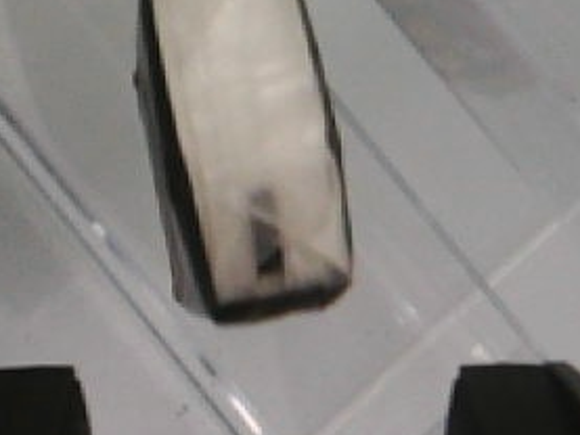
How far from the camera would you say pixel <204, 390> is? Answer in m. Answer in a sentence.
The depth of pixel <204, 390> is 0.295 m.

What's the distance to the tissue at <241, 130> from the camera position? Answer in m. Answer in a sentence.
The camera sees the tissue at <241, 130> at a depth of 0.150 m.

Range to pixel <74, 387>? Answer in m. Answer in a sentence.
From the viewpoint of this photo, pixel <74, 387> is 0.112 m away.

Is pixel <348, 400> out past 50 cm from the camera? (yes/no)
No.

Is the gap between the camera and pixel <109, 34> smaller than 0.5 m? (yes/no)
Yes.

